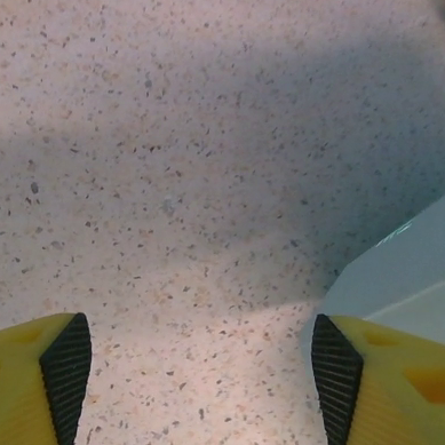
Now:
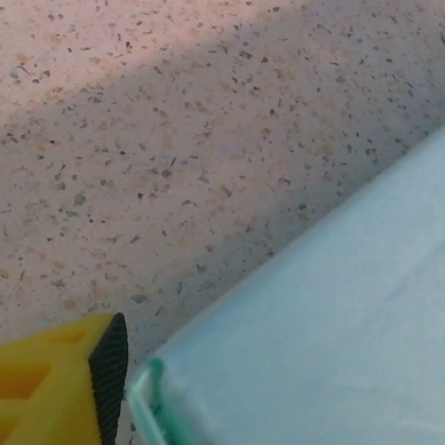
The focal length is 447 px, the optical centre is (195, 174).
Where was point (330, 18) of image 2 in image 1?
[411, 98]
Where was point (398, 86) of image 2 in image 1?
[442, 146]
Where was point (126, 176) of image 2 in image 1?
[303, 143]
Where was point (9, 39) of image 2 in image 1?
[256, 58]
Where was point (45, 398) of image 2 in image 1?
on the gripper
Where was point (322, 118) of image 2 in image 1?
[400, 148]
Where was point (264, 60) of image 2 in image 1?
[375, 109]
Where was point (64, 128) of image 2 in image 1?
[278, 110]
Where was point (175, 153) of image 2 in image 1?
[327, 140]
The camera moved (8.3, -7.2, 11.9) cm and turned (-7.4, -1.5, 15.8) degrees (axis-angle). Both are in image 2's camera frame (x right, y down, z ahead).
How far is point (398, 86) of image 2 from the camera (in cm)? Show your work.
Same point in image 1: (442, 146)
Lens distortion: small
Corrected for the turn = (442, 146) rotated by (7.4, 1.5, -15.8) degrees = (438, 16)
Disparity in y = 16 - 86 = -70 px
Pixels from centre = 16 - 174 = -158 px
Depth = (focal length * move down - pixels from centre * move ahead) / disparity = (447 * (-7.2) - (-158) * 11.9) / (-70) = (-3218.4 - (-1880.2)) / (-70) = -1338.2 / (-70) = 19.1 cm
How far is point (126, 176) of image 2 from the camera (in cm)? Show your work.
Same point in image 1: (303, 143)
Lens distortion: small
Corrected for the turn = (303, 143) rotated by (7.4, 1.5, -15.8) degrees = (297, 54)
Disparity in x = 297 - 126 = 171 px
Pixels from centre = 297 - 195 = 102 px
Depth = (focal length * move right - pixels from centre * move ahead) / disparity = (447 * 8.3 - 102 * 11.9) / 171 = (3710.1 - 1213.8) / 171 = 2496.3 / 171 = 14.6 cm
